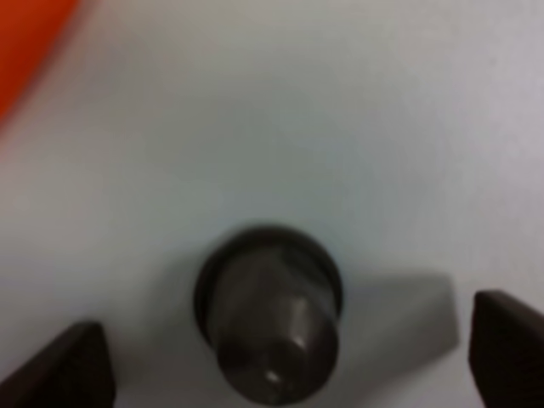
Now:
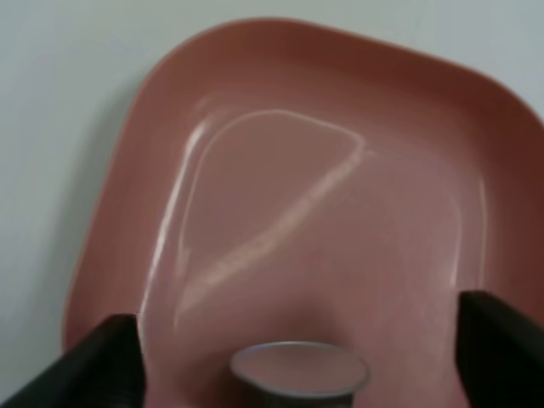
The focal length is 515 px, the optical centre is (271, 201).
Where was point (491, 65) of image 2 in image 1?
out of view
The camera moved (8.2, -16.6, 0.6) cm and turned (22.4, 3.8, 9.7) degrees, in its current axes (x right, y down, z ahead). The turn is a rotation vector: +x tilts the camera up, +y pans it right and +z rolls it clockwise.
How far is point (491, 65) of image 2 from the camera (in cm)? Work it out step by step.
In image 1: out of view, so can't triangulate
Estimated depth ≈ 21.2 cm
